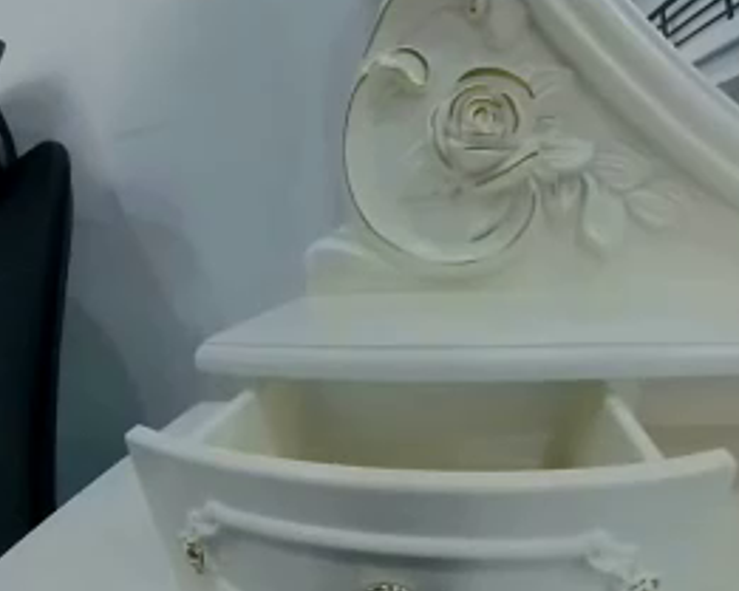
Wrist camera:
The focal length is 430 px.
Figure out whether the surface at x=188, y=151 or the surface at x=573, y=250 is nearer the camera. the surface at x=573, y=250
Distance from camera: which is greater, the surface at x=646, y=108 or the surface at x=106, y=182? the surface at x=106, y=182
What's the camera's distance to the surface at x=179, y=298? roughly 406 mm
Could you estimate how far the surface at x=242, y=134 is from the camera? roughly 371 mm
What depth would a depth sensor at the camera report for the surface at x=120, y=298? roughly 425 mm
